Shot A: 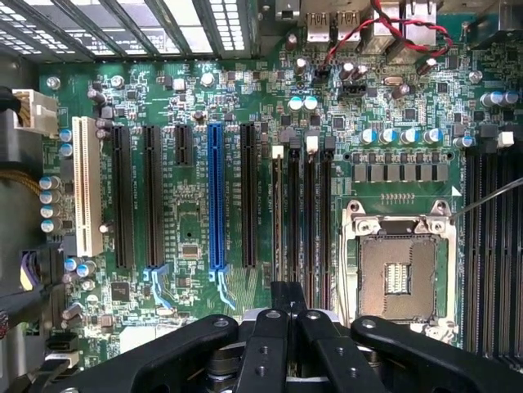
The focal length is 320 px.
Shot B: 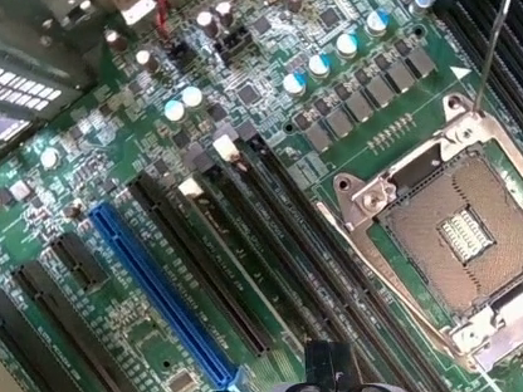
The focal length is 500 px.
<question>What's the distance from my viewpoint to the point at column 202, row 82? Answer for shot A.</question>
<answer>about 20.7cm</answer>
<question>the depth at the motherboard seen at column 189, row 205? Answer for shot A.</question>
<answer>about 21.1cm</answer>
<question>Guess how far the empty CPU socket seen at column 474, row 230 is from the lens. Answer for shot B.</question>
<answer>about 20.1cm</answer>
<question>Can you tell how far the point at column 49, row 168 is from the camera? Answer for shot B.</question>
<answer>about 21.6cm</answer>
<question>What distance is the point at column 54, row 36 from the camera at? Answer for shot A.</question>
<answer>about 17.2cm</answer>
